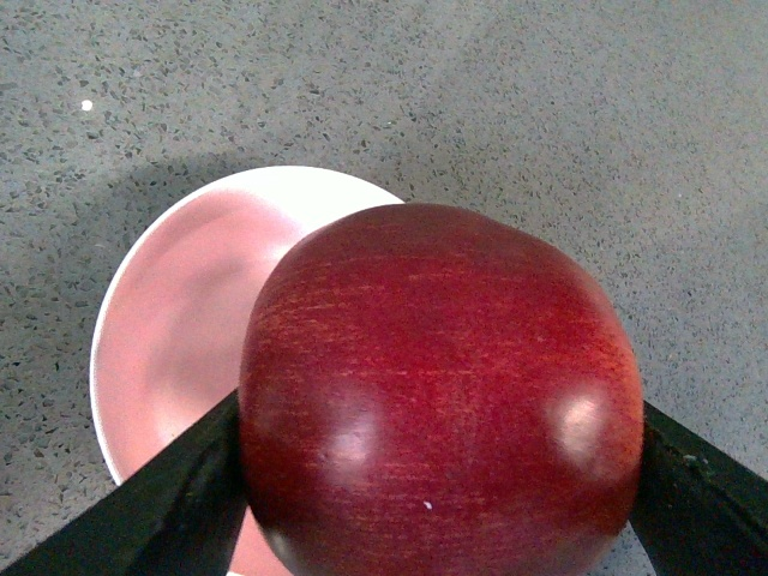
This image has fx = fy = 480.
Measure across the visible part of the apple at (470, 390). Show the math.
True size ≈ 6.8 cm
Edges: (239, 390), (641, 390)
Size in pixels = 641 - 239 = 402 px
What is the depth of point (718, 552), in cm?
6.9
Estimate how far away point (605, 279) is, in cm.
25.4
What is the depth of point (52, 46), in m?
0.166
